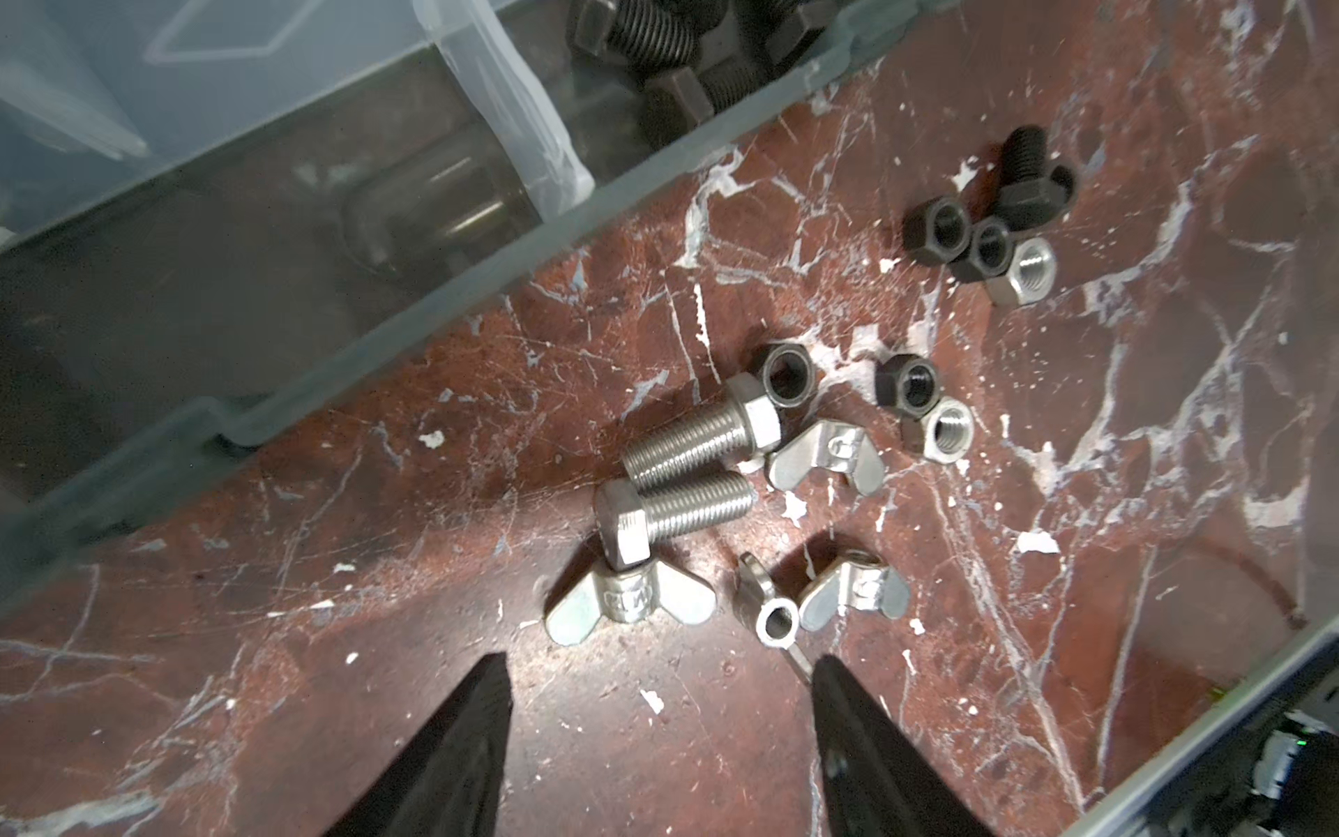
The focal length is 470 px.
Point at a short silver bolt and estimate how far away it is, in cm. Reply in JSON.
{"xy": [736, 425], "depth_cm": 14.9}
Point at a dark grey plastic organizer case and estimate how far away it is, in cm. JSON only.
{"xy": [127, 448], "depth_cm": 8.2}
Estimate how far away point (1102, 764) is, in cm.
24.8
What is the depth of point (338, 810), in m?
0.14
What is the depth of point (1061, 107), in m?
0.20
